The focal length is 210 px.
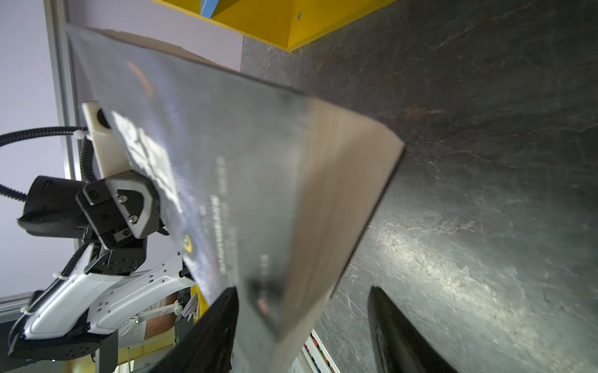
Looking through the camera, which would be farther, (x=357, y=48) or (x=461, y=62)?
(x=357, y=48)

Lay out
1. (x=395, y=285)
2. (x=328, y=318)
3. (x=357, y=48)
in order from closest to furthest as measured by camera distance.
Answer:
(x=395, y=285)
(x=357, y=48)
(x=328, y=318)

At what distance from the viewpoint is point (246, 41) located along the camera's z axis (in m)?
0.575

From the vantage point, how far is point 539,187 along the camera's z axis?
0.123 metres

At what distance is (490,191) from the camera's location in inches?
5.57

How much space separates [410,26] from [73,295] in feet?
1.804

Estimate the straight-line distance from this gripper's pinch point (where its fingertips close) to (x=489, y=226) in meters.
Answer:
0.138

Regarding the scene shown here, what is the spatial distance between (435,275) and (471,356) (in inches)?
2.05

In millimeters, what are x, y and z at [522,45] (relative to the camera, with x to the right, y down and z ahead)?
(136, -78, 129)

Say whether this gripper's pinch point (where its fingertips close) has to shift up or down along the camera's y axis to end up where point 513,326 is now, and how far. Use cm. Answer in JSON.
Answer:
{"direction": "down", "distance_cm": 3.6}

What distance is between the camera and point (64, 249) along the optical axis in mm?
569

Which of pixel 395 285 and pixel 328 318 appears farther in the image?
pixel 328 318

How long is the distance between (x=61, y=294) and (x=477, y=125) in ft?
1.804

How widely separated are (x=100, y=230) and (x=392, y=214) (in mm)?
291

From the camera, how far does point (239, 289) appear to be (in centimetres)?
10.8

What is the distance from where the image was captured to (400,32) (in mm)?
195

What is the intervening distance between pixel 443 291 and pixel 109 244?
317mm

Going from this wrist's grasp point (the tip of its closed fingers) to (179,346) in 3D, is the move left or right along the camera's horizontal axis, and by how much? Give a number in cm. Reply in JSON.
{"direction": "left", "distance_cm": 3.7}

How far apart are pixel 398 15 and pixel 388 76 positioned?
51 millimetres

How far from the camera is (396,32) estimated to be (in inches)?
7.80

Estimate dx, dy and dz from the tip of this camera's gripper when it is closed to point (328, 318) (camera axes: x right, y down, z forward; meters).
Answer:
(0.037, 0.125, 0.190)

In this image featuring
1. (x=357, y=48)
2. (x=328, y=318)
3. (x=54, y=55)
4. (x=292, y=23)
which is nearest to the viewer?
(x=357, y=48)

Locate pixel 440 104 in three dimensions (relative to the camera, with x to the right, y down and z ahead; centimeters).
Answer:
(11.1, -5.6, 16.8)

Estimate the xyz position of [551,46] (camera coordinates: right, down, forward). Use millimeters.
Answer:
(142, -72, 119)

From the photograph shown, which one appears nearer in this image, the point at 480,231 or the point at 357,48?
the point at 480,231

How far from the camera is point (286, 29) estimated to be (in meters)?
0.347

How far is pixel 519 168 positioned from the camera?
0.427 ft
